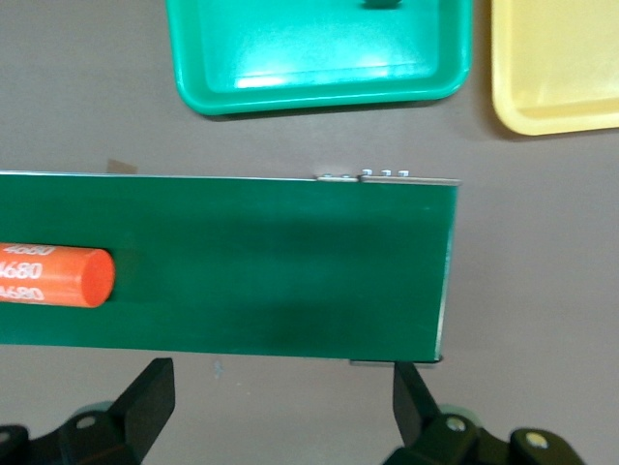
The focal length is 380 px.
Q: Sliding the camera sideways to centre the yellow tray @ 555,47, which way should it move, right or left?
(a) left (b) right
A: (b)
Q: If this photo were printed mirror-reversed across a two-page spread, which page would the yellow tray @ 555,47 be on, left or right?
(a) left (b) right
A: (a)
